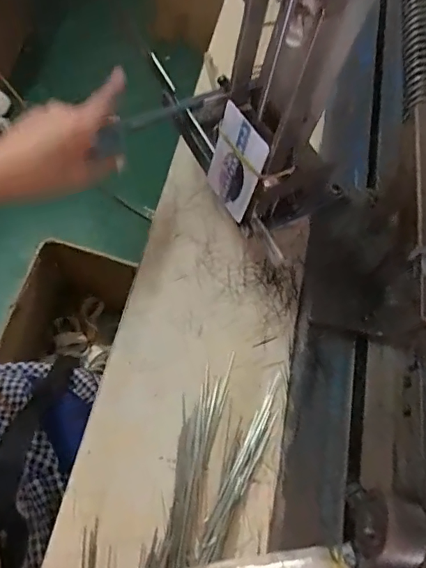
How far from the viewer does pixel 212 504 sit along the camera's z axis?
0.363 m

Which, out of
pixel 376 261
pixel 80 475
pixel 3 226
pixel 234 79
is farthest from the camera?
pixel 3 226

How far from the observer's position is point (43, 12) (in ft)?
3.863

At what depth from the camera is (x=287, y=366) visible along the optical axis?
420 millimetres

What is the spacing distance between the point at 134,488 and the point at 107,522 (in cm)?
3.0

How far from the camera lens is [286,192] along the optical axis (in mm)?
363

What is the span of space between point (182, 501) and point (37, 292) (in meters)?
0.722

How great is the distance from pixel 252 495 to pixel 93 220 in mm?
939

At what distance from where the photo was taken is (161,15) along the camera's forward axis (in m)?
1.349

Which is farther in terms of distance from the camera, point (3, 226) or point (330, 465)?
point (3, 226)

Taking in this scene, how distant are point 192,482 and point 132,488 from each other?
4.7 cm

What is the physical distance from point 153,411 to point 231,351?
0.087 m

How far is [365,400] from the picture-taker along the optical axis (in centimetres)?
36.5

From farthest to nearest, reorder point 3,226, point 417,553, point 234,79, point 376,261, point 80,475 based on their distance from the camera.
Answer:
point 3,226 > point 376,261 > point 80,475 > point 234,79 > point 417,553

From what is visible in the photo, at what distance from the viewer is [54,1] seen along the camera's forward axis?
114.3 centimetres

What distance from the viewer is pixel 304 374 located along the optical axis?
1.281 feet

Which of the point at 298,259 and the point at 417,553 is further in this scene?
the point at 298,259

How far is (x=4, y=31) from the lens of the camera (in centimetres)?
127.1

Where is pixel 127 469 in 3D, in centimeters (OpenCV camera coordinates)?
(-6.8, 14.9, 37.0)

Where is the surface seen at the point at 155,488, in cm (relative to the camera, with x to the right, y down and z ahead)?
(-4.6, 16.1, 36.5)

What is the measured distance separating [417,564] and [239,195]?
261mm

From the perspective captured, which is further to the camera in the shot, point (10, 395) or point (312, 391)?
point (10, 395)

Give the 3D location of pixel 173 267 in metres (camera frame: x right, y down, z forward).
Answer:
(-0.038, -0.016, 0.447)
